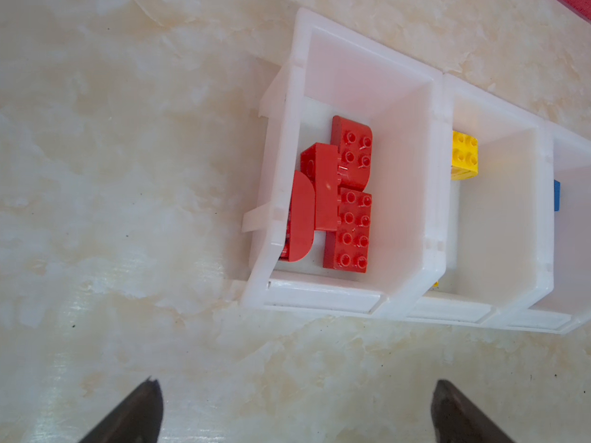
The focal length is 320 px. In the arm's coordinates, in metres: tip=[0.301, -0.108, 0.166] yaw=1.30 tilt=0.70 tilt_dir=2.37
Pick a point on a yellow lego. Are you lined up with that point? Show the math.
Yellow lego: at (465, 152)
Spot straight below the gripper: (215, 314)
Offset right in the picture ≈ 0.218 m
Offset up in the picture ≈ 0.130 m
Picture right, in the arm's axes = (cos(yaw), sin(yaw)) = (cos(1.30), sin(1.30)) = (0.267, 0.964)
Picture up, in the arm's axes = (-sin(yaw), cos(yaw)) = (-0.964, 0.267)
Move = offset right × picture right + offset up × picture up = 0.218 × (0.267, 0.964) + 0.130 × (-0.964, 0.267) = (-0.067, 0.245) m
New position = tip + move = (0.301, -0.108) + (-0.067, 0.245) = (0.234, 0.137) m
Distance to move = √((-0.067)² + 0.245²) = 0.254 m
Lined up (within 0.02 m)? 0.254 ≥ 0.02, so no
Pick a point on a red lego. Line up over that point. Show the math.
Red lego: at (351, 134)
Spot straight below the gripper: (215, 314)
Offset right in the picture ≈ 0.106 m
Offset up in the picture ≈ 0.136 m
Picture right, in the arm's axes = (cos(yaw), sin(yaw)) = (cos(1.30), sin(1.30)) = (0.267, 0.964)
Picture up, in the arm's axes = (-sin(yaw), cos(yaw)) = (-0.964, 0.267)
Move = offset right × picture right + offset up × picture up = 0.106 × (0.267, 0.964) + 0.136 × (-0.964, 0.267) = (-0.103, 0.138) m
New position = tip + move = (0.301, -0.108) + (-0.103, 0.138) = (0.198, 0.030) m
Distance to move = √((-0.103)² + 0.138²) = 0.172 m
Lined up before the move (within 0.02 m)? 0.172 ≥ 0.02, so no
